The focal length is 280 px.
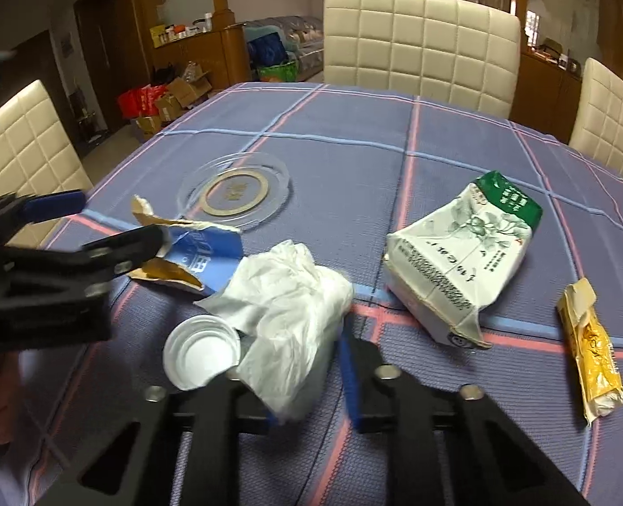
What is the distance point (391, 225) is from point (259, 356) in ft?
0.42

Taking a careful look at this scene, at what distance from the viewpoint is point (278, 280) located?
11.9cm

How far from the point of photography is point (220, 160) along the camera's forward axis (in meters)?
0.24

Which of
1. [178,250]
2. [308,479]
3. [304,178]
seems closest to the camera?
[308,479]

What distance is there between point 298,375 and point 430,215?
90mm

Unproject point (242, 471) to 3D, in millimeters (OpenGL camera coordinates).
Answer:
(-29, -93, -88)

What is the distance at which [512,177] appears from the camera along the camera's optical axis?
21.1cm

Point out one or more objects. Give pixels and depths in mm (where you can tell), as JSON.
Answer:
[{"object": "crumpled white tissue", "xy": [285, 296], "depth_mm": 110}, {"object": "clear plastic lid", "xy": [235, 193]}, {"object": "yellow wrapper", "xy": [590, 345]}, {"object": "white round lid", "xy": [200, 355], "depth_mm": 119}]

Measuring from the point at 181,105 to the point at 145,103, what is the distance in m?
0.36

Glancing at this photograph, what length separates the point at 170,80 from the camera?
5.653ft

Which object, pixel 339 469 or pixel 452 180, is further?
pixel 452 180

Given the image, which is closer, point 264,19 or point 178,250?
point 178,250

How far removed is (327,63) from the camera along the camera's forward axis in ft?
1.51

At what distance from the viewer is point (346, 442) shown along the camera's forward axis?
0.314ft

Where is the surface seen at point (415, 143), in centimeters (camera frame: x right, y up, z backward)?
(10.4, 10.9, -24.7)

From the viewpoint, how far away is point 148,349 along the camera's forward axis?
0.12 meters

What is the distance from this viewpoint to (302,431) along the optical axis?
0.328 feet

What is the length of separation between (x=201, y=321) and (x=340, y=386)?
7.3cm
